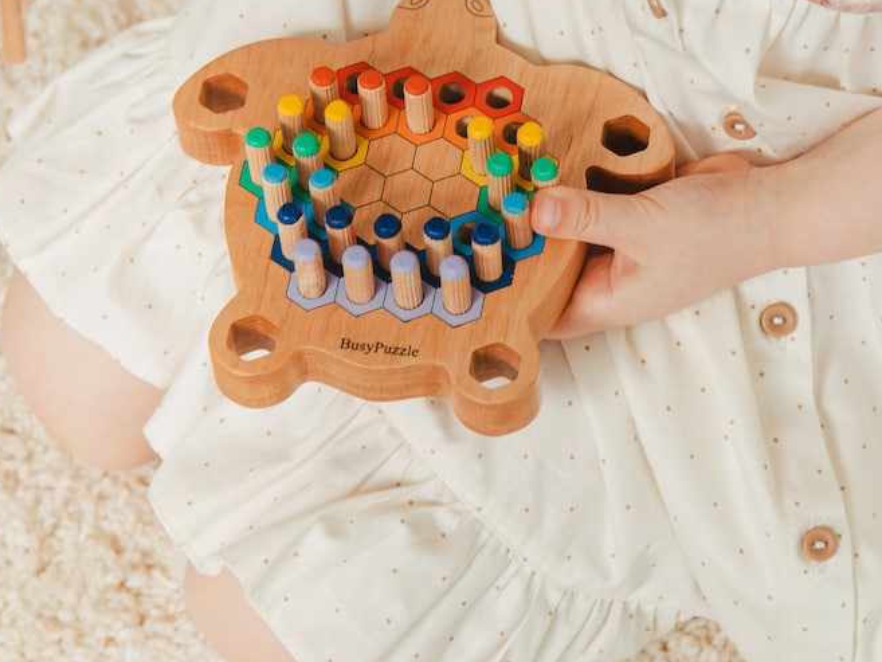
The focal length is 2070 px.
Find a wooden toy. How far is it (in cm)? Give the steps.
Location: (395, 202)
Edges: (210, 347), (600, 73)
Size in pixels = √((600 − 210)² + (347 − 73)²) = 477 px
Real size ≈ 15.4 cm
Distance = focal length × real size ÷ size in pixels = 2070 × 15.4 ÷ 477 = 66.8 cm
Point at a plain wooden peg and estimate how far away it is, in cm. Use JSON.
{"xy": [11, 24], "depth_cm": 70.3}
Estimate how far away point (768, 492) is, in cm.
68.2
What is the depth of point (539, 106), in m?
0.69
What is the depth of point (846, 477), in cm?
70.1
